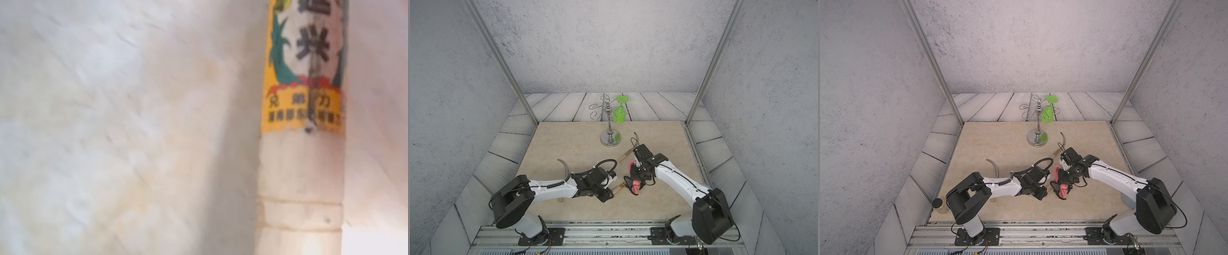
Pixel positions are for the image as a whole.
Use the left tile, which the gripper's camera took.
Do you think the point at (x=84, y=38) or the small sickle at pixel (x=301, y=174) is closer to the camera?
the small sickle at pixel (x=301, y=174)
Give me the depth of the point at (x=81, y=242).
95 mm
depth of the point at (x=209, y=72)
104 mm
Tell me the distance from the viewpoint to the point at (x=124, y=105).
100 mm
The point at (x=281, y=7) is how far from the camera?
87 mm
Judging from the image, how far is the point at (x=295, y=91) from the small sickle at pixel (x=301, y=174)?
19 mm
